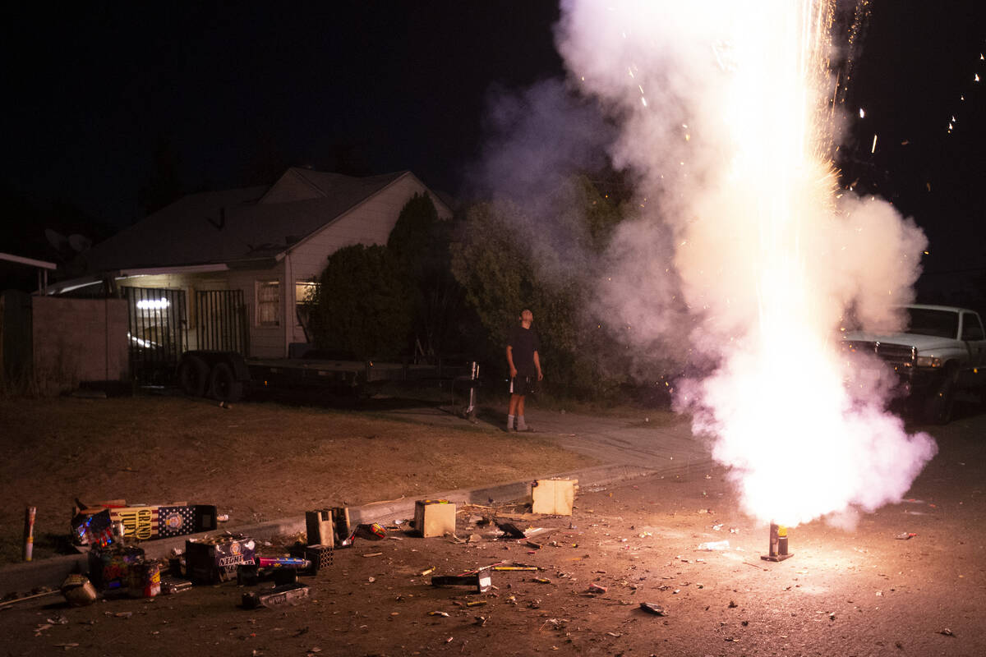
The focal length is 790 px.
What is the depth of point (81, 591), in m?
5.156
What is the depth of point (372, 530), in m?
7.062
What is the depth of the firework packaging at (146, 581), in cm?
538.7
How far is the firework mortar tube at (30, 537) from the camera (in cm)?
567.6
